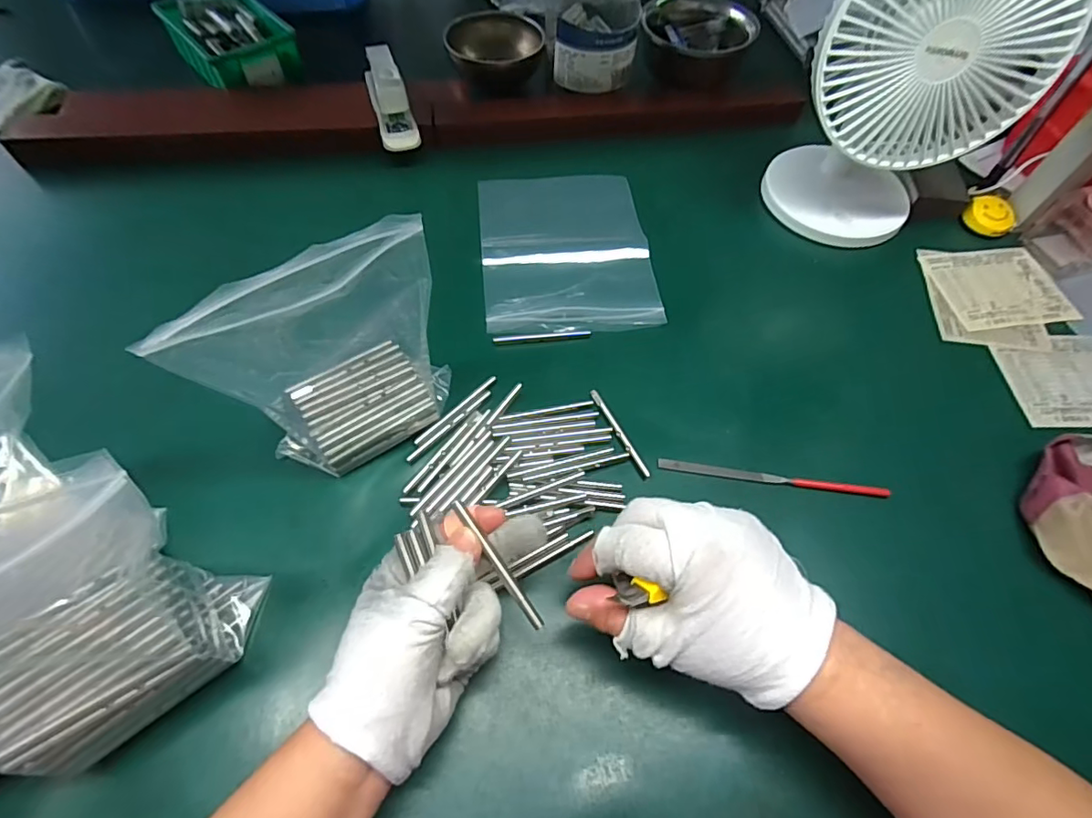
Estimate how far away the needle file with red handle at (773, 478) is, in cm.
38.2
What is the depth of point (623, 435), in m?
0.39
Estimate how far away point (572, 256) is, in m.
0.49
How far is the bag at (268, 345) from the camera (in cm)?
32.7
